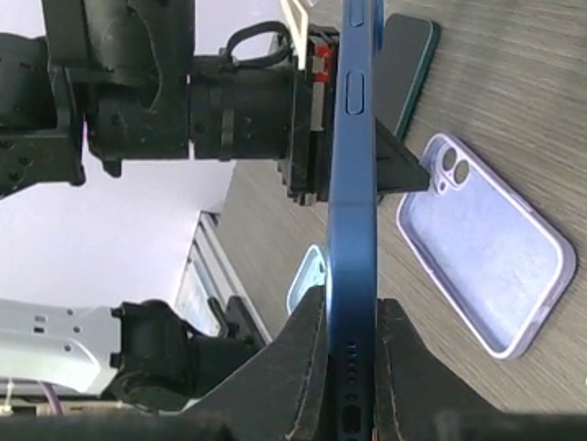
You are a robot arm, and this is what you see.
Which is nearest the camera out of pixel (307, 123) and pixel (235, 182)?
Answer:
Pixel (307, 123), it seems.
For pixel (312, 386) and pixel (582, 118), which is farther from the camera?
Answer:
Pixel (582, 118) is deeper.
How much greater is the camera distance to pixel (484, 86) than to pixel (172, 9) in centimetres? Roughly is fine.
Answer:
Depth difference is 9 cm.
How far are pixel (235, 182) and pixel (172, 9) from each other in centimetres? Roughly is fine.
Answer:
Around 50 cm, point to point.
What is the true 3D distance from pixel (484, 86) to pixel (369, 422) in centimetres? Roughly is fine.
Answer:
About 33 cm.
depth of pixel (369, 422)
Report lengths in centimetres. Roughly is fine.
Answer:
Somewhere near 11 cm.
